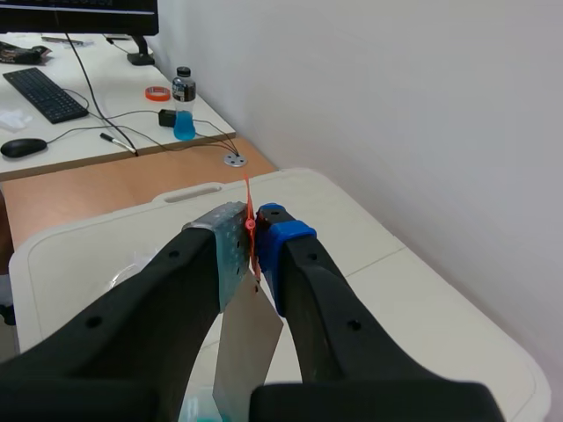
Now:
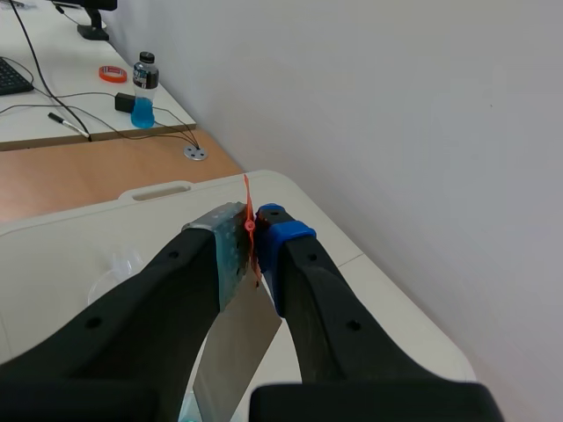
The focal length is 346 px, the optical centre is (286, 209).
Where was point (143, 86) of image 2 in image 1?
[182, 99]
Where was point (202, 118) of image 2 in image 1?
[241, 125]
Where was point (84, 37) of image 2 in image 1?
[133, 64]
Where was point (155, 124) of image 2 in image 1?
[196, 135]
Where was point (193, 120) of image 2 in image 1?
[232, 129]
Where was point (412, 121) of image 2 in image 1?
[451, 99]
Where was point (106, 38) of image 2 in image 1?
[152, 62]
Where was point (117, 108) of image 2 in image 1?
[161, 124]
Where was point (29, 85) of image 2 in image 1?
[84, 111]
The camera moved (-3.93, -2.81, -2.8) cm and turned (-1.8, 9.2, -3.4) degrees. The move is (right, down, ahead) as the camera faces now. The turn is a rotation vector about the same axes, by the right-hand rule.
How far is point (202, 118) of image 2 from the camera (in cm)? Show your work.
Match in image 1: (241, 125)
Lens distortion: small
Without the rotation = (241, 125) rotated by (1.8, -9.2, 3.4) degrees = (188, 106)
Disparity in x = 188 - 202 = -14 px
Pixels from centre = 188 - 286 = -98 px
Depth = (focal length · move right - pixels from centre · move ahead) / disparity = (346 · (-3.93) - (-98) · (-2.8)) / (-14) = (-1359.78 - 274.4) / (-14) = -1634.18 / (-14) = 116.7 cm
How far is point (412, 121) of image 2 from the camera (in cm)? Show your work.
Match in image 1: (451, 99)
Lens distortion: small
Without the rotation = (451, 99) rotated by (1.8, -9.2, 3.4) degrees = (394, 102)
Disparity in y = 102 - 121 = -19 px
Pixels from centre = 102 - 209 = -107 px
Depth = (focal length · move down - pixels from centre · move ahead) / disparity = (346 · (-2.81) - (-107) · (-2.8)) / (-19) = (-972.26 - 299.6) / (-19) = -1271.86 / (-19) = 66.9 cm
